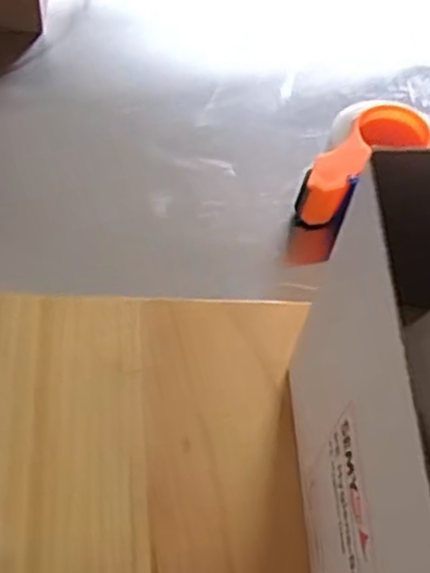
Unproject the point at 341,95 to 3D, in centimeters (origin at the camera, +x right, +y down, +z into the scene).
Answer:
(15.0, -22.8, 91.6)

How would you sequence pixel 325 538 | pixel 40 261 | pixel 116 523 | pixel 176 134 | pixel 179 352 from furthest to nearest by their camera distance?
pixel 176 134, pixel 40 261, pixel 179 352, pixel 116 523, pixel 325 538

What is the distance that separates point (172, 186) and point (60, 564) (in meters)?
0.43

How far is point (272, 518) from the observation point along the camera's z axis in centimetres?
55.0

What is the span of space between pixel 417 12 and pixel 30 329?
863 millimetres

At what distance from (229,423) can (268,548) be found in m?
0.10

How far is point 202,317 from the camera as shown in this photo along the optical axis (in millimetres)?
629

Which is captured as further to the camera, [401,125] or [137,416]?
[401,125]

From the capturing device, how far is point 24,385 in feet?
1.89

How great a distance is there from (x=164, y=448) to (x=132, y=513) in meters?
0.06

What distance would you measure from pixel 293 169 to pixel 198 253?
157mm

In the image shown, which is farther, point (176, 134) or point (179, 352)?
point (176, 134)

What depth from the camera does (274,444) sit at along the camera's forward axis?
578 mm

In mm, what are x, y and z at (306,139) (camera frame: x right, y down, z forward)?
(104, -167, 867)

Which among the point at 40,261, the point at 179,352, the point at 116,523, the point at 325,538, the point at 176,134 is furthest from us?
the point at 176,134

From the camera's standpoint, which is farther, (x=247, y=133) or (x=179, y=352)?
(x=247, y=133)

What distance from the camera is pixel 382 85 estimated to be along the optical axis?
92.6 cm

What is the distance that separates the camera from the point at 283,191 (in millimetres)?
804

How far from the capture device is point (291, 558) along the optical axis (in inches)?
21.12

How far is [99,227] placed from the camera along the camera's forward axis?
0.76 m

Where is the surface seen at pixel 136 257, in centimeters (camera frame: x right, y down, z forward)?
(-8.2, -3.0, 75.3)

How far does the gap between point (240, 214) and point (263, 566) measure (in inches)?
15.05

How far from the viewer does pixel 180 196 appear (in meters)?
0.79
